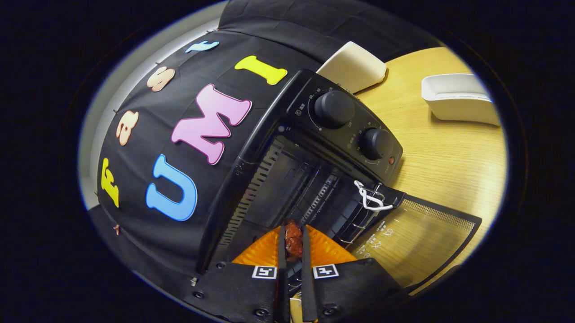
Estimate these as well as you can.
Looking at the surface at <385, 117> and the surface at <377, 143>, the one further back is the surface at <385, 117>.
In camera coordinates, the surface at <404, 102> has a depth of 0.20 m.
In this photo, of the surface at <184, 233> and the surface at <408, 187>, the more distant one is the surface at <184, 233>.
Looking through the camera, the surface at <373, 236> is about 0.14 m away.
The z-distance from the camera to the surface at <186, 246> is 0.52 m.
As the crow flies, the surface at <377, 143> to the surface at <184, 233> is 0.87 m.
